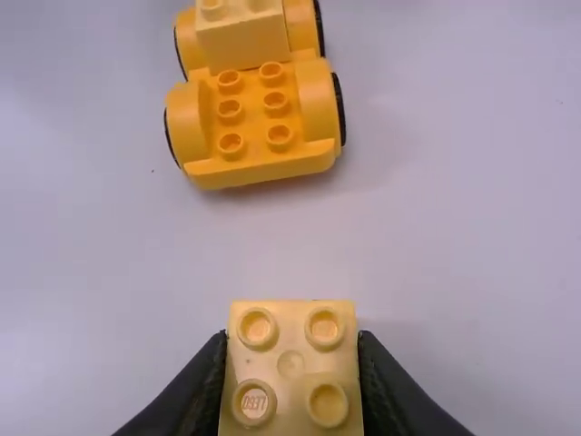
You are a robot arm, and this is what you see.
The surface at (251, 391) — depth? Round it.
about 8 centimetres
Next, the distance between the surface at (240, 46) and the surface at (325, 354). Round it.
about 11 centimetres
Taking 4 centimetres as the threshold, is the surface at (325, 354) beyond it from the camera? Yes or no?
yes
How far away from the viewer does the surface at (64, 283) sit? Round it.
about 13 centimetres
